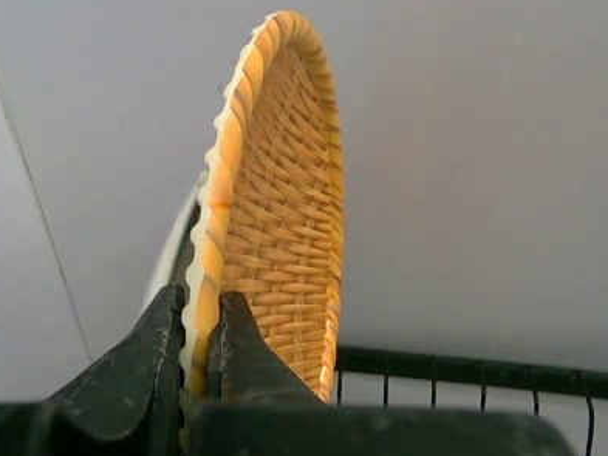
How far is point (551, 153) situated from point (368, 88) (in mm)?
80

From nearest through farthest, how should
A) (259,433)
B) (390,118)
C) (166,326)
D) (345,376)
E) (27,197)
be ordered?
(259,433), (166,326), (390,118), (27,197), (345,376)

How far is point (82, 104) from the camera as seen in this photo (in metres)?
0.269

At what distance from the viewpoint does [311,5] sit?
0.788 feet

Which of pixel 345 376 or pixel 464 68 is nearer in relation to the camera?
pixel 464 68

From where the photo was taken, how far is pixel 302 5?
24.0cm

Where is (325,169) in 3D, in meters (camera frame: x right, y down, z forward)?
(0.007, -0.021, 0.225)

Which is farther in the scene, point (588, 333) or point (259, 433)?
point (588, 333)

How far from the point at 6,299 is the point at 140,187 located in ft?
0.284

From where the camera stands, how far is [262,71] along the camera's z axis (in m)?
0.135

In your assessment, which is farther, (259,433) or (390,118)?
(390,118)

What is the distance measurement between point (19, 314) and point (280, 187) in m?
0.181

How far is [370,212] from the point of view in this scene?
290 mm

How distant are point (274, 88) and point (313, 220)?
62mm

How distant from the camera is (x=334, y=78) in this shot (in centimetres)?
25.6

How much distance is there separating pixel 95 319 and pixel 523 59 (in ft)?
0.842

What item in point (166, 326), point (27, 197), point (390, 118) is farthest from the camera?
point (27, 197)

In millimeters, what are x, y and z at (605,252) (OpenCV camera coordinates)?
(134, 11, 288)

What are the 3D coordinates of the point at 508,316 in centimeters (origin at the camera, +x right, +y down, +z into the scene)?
(10.0, 4.4, 31.5)

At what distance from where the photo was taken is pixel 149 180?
0.289 metres

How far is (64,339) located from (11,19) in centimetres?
17.8

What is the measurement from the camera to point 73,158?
0.935ft

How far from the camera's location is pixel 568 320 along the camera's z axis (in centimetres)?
31.1
